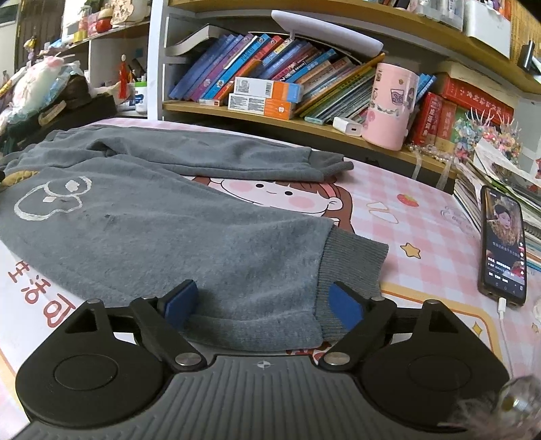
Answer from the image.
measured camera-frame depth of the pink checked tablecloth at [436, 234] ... 26.3 cm
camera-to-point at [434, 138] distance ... 47.0 cm
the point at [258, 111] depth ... 50.2 cm
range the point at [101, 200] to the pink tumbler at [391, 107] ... 46.3 cm
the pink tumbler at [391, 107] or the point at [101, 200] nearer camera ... The point at [101, 200]
